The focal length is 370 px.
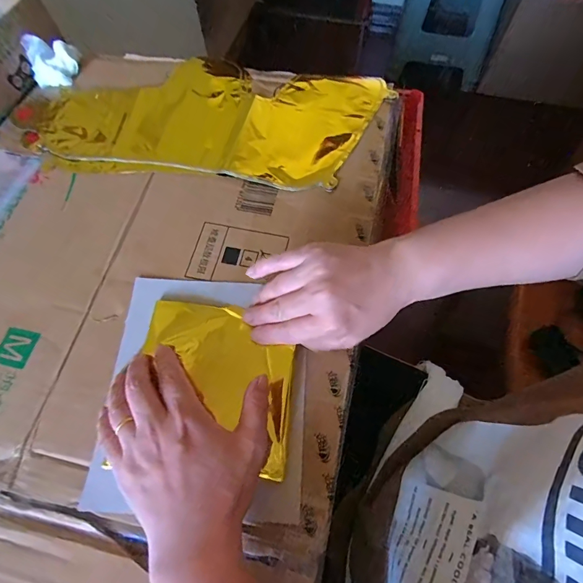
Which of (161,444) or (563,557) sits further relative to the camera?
(161,444)

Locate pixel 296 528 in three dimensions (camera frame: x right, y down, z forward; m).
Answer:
(0.003, 0.174, 0.270)

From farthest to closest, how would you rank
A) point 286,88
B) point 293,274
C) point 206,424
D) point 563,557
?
point 286,88
point 293,274
point 206,424
point 563,557

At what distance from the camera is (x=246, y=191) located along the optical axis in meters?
0.397

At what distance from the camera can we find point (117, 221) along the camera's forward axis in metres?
0.379

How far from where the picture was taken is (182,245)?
37.0cm

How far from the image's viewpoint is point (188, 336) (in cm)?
32.1

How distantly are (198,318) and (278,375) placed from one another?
0.290ft

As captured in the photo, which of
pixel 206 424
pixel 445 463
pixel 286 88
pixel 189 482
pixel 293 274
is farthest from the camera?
pixel 286 88

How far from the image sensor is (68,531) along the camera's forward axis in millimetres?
270

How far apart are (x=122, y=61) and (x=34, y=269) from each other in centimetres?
32.6

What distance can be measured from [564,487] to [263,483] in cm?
18.8

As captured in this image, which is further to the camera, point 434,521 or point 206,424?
point 434,521

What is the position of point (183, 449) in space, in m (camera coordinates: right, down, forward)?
(-0.071, 0.104, 0.242)

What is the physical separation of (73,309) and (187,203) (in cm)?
15.1

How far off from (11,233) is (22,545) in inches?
11.30

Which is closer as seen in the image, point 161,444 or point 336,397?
point 161,444

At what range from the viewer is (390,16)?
1881mm

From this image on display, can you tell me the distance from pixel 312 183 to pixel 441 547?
347mm

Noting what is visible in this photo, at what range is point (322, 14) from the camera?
2034 mm

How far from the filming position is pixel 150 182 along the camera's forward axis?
398mm

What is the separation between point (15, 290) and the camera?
35.3 centimetres

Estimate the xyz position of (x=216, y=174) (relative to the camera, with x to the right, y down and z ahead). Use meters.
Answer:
(-0.083, -0.129, 0.404)
